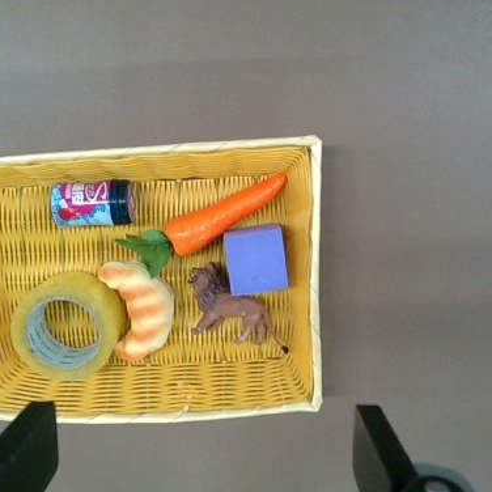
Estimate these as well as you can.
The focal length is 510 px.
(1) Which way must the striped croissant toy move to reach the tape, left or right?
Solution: Left
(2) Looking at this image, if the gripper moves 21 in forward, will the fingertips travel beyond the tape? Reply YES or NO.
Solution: YES
